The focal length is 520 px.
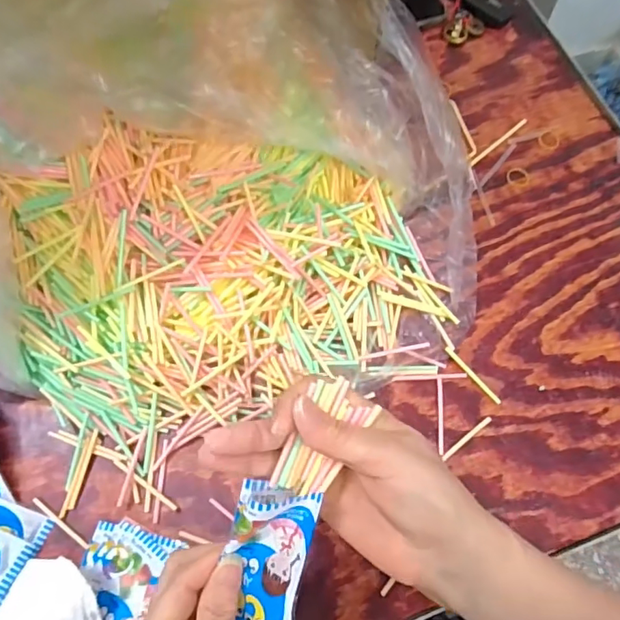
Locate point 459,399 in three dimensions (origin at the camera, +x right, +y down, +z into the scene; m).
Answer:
(0.123, 0.074, 0.419)

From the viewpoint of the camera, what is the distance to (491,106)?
1.772 ft

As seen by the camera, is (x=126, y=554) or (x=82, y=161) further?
(x=82, y=161)

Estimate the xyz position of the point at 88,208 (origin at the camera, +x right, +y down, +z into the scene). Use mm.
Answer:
(-177, -80, 423)

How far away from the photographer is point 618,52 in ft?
4.073

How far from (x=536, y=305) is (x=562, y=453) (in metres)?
0.128

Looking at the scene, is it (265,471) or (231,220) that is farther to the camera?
(231,220)

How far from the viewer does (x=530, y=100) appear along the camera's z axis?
540mm

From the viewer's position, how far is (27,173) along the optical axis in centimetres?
43.3

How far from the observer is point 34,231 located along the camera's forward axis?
1.386ft

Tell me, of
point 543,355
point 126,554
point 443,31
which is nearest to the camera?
point 126,554

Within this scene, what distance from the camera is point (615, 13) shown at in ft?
3.984

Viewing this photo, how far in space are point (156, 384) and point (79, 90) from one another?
230 millimetres

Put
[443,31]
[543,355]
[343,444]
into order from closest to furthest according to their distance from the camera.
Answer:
1. [343,444]
2. [543,355]
3. [443,31]

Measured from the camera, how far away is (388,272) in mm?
452

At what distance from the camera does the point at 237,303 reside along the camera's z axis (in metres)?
0.426

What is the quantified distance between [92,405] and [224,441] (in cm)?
18.9

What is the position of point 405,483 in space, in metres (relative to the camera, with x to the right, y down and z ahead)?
(0.048, 0.087, 0.253)

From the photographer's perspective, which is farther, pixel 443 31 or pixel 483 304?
pixel 443 31

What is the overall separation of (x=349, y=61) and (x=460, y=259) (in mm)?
181

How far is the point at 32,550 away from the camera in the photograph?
37.3 cm

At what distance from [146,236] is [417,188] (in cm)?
23.6

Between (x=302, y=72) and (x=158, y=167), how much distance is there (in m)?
0.142
